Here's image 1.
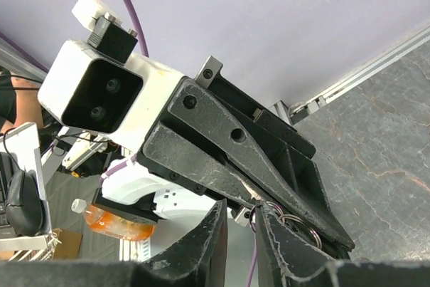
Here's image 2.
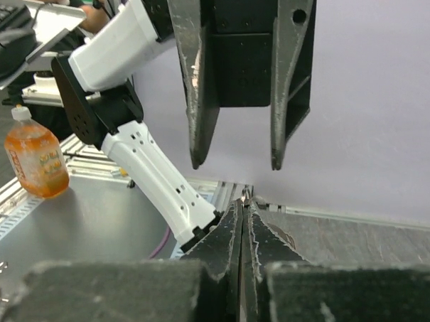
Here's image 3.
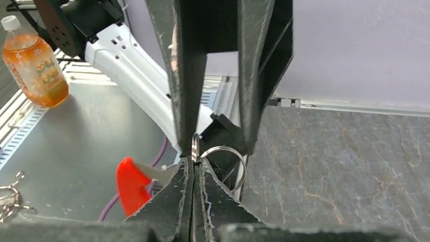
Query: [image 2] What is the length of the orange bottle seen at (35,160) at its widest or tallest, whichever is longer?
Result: It comes to about 0.206 m.
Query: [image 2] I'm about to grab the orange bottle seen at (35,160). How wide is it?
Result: 0.105 m
